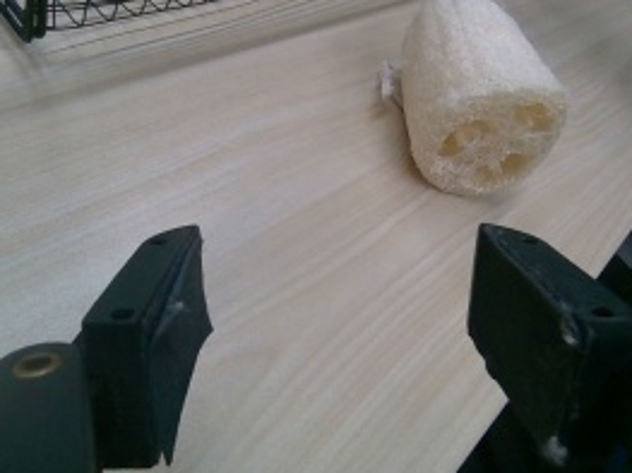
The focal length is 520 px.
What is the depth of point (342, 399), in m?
0.18
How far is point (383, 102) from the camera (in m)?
0.27
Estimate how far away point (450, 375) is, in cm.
19.8
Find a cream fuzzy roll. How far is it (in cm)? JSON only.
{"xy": [484, 97], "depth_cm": 20.3}
